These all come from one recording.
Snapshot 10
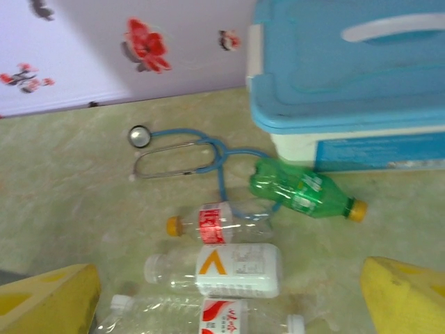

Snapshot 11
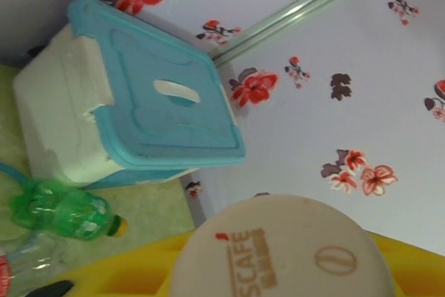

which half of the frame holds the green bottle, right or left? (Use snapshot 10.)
Right

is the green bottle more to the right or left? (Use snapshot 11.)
Left

